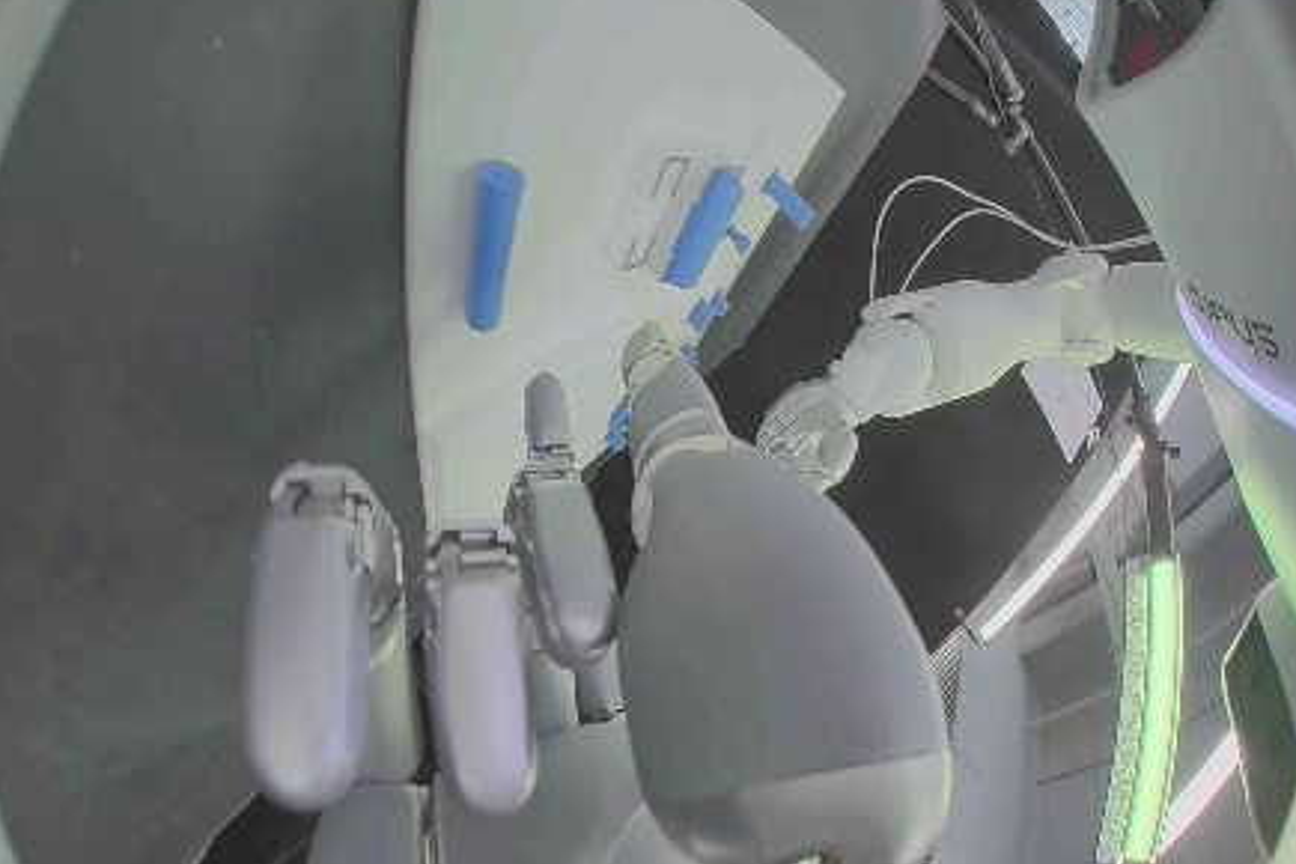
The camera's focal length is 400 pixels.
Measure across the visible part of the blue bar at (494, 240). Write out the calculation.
Real span ≈ 5.0 cm
Opposite edges: (485, 330), (503, 164)
Span in the image = sqrt((503 - 485)^2 + (330 - 164)^2) = 167 px
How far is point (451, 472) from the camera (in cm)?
21.9
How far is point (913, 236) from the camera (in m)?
0.616
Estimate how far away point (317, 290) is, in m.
0.088
